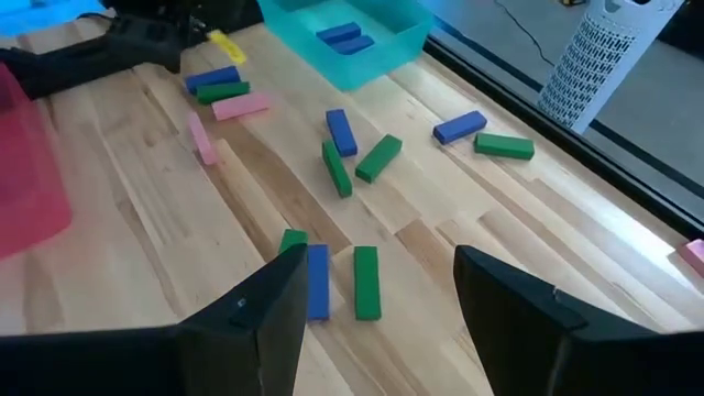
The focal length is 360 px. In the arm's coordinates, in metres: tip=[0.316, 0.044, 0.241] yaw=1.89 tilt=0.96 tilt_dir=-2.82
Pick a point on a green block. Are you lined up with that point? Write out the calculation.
Green block: pixel (385, 152)
Spot straight below the gripper: (369, 379)
Gap right in the image ≈ 0.022 m
Gap up in the image ≈ 0.260 m
Image right, in the arm's axes = (cos(yaw), sin(yaw)) = (cos(1.89), sin(1.89)) = (-0.314, 0.949)
Image up, in the arm's axes = (-sin(yaw), cos(yaw)) = (-0.949, -0.314)
Move = gap right × image right + gap up × image up = 0.022 × (-0.314, 0.949) + 0.260 × (-0.949, -0.314) = (-0.254, -0.061) m
New position = tip + move = (0.316, 0.044) + (-0.254, -0.061) = (0.062, -0.017) m
Length of the move = √((-0.254)² + (-0.061)²) = 0.261 m
Lined up (within 0.02 m)? 0.261 ≥ 0.02, so no
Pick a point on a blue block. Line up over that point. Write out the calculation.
Blue block: pixel (470, 122)
Spot straight below the gripper: (369, 379)
Gap right in the image ≈ 0.141 m
Gap up in the image ≈ 0.319 m
Image right, in the arm's axes = (cos(yaw), sin(yaw)) = (cos(1.89), sin(1.89)) = (-0.314, 0.949)
Image up, in the arm's axes = (-sin(yaw), cos(yaw)) = (-0.949, -0.314)
Move = gap right × image right + gap up × image up = 0.141 × (-0.314, 0.949) + 0.319 × (-0.949, -0.314) = (-0.347, 0.034) m
New position = tip + move = (0.316, 0.044) + (-0.347, 0.034) = (-0.031, 0.078) m
Length of the move = √((-0.347)² + 0.034²) = 0.349 m
Lined up already (within 0.02 m)? 0.349 ≥ 0.02, so no
